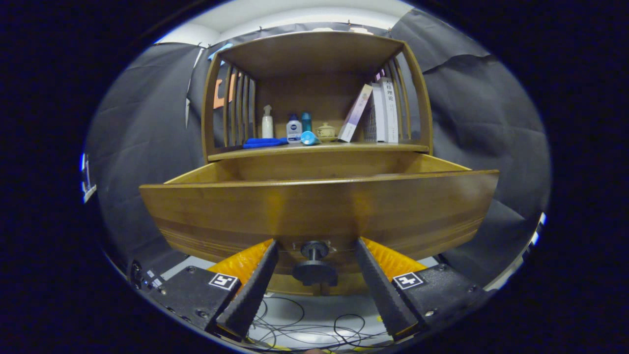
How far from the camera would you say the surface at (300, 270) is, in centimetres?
10.5
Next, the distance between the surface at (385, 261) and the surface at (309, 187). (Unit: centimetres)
9.0
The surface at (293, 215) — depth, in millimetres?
134
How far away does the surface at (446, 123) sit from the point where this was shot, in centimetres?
70.2
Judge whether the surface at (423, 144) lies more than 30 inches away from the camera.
No
